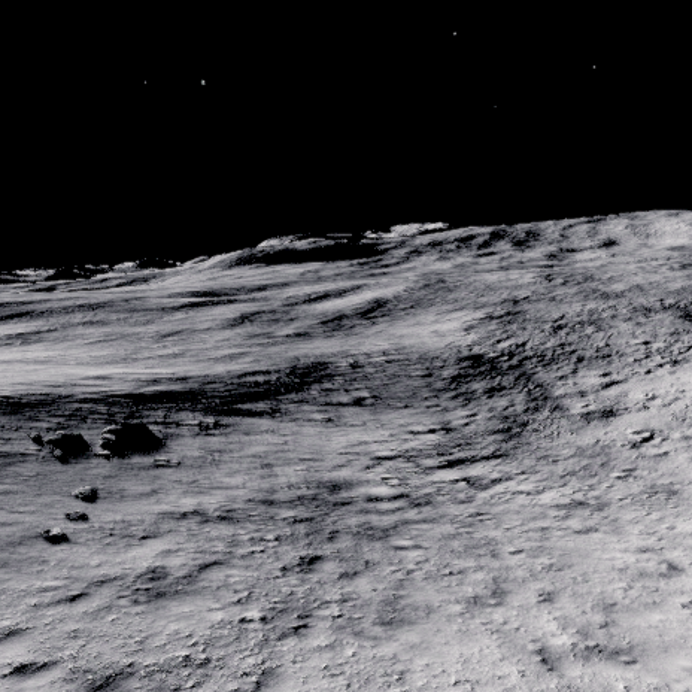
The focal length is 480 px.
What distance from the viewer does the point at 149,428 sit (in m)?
21.2

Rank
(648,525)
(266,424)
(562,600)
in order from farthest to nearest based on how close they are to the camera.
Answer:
(266,424)
(648,525)
(562,600)

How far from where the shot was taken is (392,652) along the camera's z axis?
25.4 feet

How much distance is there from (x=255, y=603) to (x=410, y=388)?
2452 cm

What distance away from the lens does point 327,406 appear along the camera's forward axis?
28.5m

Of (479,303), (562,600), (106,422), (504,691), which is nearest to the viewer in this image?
(504,691)

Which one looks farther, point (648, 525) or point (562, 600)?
point (648, 525)

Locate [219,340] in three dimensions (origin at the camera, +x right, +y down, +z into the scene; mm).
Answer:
(-13625, -440, 50796)

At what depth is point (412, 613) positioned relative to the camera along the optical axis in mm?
9036

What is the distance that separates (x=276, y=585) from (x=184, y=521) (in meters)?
4.11

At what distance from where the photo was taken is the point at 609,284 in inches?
2669

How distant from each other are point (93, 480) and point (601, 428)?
23017 millimetres

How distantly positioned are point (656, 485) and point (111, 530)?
18042 millimetres

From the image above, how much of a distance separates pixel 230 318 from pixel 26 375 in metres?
38.3

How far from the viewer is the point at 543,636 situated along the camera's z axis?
28.4 ft

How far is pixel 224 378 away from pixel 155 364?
794cm

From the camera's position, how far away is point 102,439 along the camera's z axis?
715 inches

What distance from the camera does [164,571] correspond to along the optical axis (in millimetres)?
9763

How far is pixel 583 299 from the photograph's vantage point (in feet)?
199

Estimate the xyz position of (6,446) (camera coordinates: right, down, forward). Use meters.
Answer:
(-12.16, 3.64, 16.50)

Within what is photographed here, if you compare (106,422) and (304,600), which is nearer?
(304,600)

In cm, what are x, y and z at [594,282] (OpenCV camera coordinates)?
(3554, -891, 7042)

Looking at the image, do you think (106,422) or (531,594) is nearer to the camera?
(531,594)
